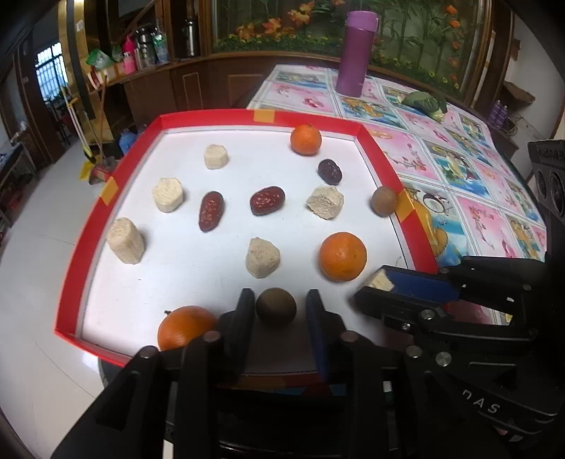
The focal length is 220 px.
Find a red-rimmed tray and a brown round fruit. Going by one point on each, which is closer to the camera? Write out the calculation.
Red-rimmed tray: pixel (380, 155), depth: about 20.3 cm
Brown round fruit: pixel (275, 306), depth: about 11.3 cm
Compare the depths: 11.3 < 20.3
Closer: brown round fruit
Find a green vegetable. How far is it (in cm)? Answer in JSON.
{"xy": [424, 101], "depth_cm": 38.9}
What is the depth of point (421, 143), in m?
0.295
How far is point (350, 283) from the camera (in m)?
0.142
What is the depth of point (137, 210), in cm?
15.9
